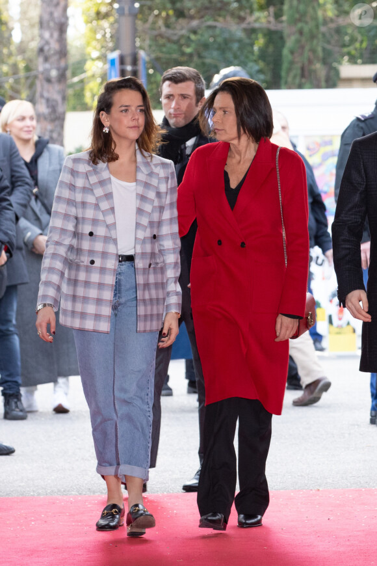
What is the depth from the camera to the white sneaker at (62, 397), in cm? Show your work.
Opposite edges: (61, 377), (61, 413)
Actual size across the line of sight ≈ 30.1 cm
Apparent size = 413 - 377 = 36 px
Focal length ≈ 1770 px
Depth = focal length · actual size / apparent size = 1770 · 30.1 / 36 = 1479.9 cm
